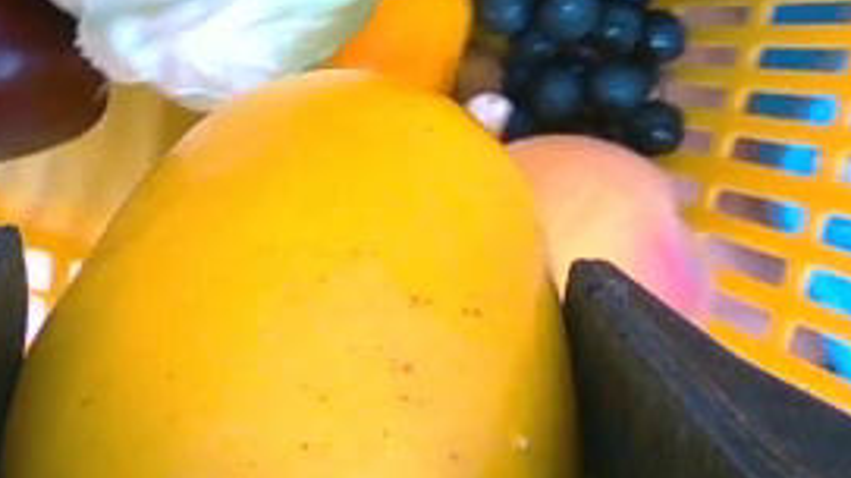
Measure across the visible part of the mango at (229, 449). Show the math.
True size: about 5.6 cm
Edges: (4, 449), (573, 449)
Size in pixels = 573 - 4 = 569 px
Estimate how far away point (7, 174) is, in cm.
39.0
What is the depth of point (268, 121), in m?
0.138
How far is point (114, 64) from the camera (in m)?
0.308
